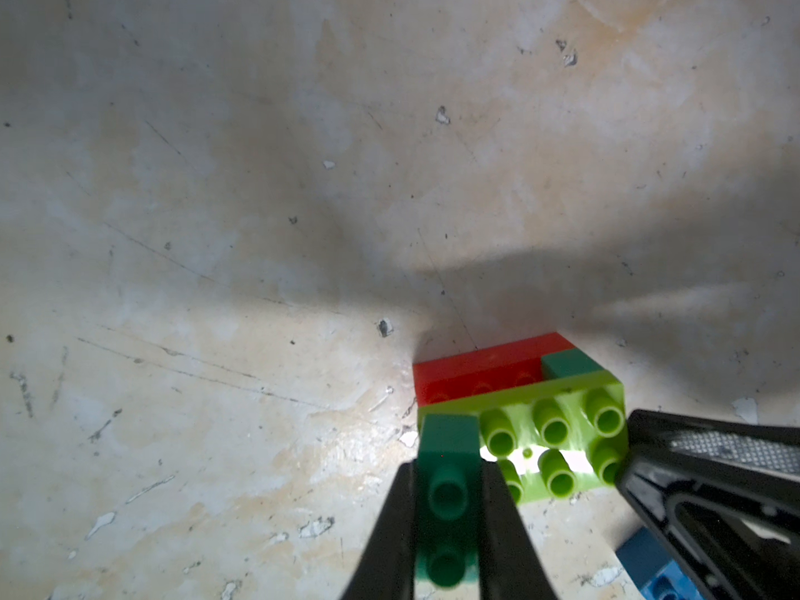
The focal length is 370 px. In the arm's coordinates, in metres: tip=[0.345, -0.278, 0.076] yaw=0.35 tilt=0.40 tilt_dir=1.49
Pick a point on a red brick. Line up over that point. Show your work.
Red brick: pixel (487, 365)
Going straight down, the gripper lands at: (437, 412)
Offset right in the image ≈ 0.020 m
Offset up in the image ≈ 0.013 m
Image right, in the arm's axes = (cos(yaw), sin(yaw)) = (cos(0.35), sin(0.35)) = (0.939, 0.343)
Image up, in the arm's axes = (-sin(yaw), cos(yaw)) = (-0.343, 0.939)
Move = offset right * image right + offset up * image up = 0.020 * (0.939, 0.343) + 0.013 * (-0.343, 0.939) = (0.014, 0.019) m
Goal = tip + move = (0.345, -0.278) + (0.014, 0.019) = (0.359, -0.259) m
Distance to move = sqrt(0.014^2 + 0.019^2) = 0.024 m
Already lined up (within 0.02 m)? 0.024 >= 0.02, so no
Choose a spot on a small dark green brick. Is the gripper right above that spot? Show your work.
Small dark green brick: pixel (445, 496)
Going straight down, the gripper lands at: (437, 412)
Offset right in the image ≈ -0.005 m (measured parallel to the ground, though from here the point appears right of the landing spot)
Offset up in the image ≈ 0.007 m (measured parallel to the ground, though from here the point appears below the landing spot)
Image right, in the arm's axes = (cos(yaw), sin(yaw)) = (cos(0.35), sin(0.35)) = (0.939, 0.343)
Image up, in the arm's axes = (-sin(yaw), cos(yaw)) = (-0.343, 0.939)
Move = offset right * image right + offset up * image up = -0.005 * (0.939, 0.343) + 0.007 * (-0.343, 0.939) = (-0.007, 0.005) m
Goal = tip + move = (0.345, -0.278) + (-0.007, 0.005) = (0.338, -0.273) m
Distance to move = sqrt((-0.007)^2 + 0.005^2) = 0.009 m
Lined up (within 0.02 m)? 0.009 < 0.02, so yes
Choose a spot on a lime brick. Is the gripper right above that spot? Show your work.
Lime brick: pixel (550, 435)
Going straight down, the gripper lands at: (437, 412)
Offset right in the image ≈ 0.031 m
Offset up in the image ≈ 0.003 m
Image right, in the arm's axes = (cos(yaw), sin(yaw)) = (cos(0.35), sin(0.35)) = (0.939, 0.343)
Image up, in the arm's axes = (-sin(yaw), cos(yaw)) = (-0.343, 0.939)
Move = offset right * image right + offset up * image up = 0.031 * (0.939, 0.343) + 0.003 * (-0.343, 0.939) = (0.028, 0.013) m
Goal = tip + move = (0.345, -0.278) + (0.028, 0.013) = (0.373, -0.265) m
Distance to move = sqrt(0.028^2 + 0.013^2) = 0.031 m
Lined up (within 0.02 m)? 0.031 >= 0.02, so no
